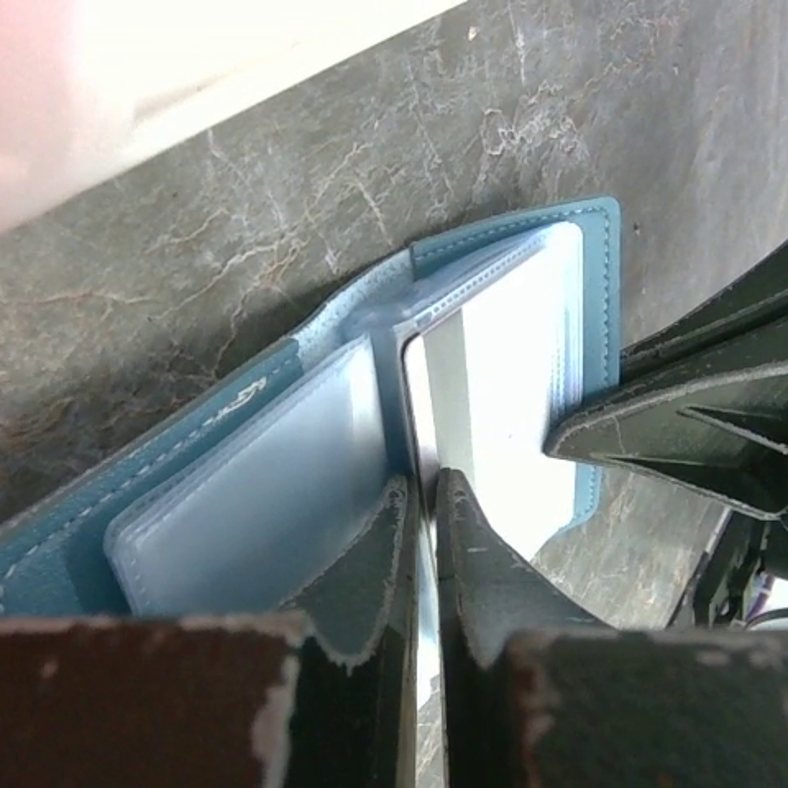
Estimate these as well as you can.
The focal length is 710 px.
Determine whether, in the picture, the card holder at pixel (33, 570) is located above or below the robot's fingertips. In the picture, the card holder at pixel (33, 570) is below the robot's fingertips.
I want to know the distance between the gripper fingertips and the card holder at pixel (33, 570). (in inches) It's 3.0 inches.
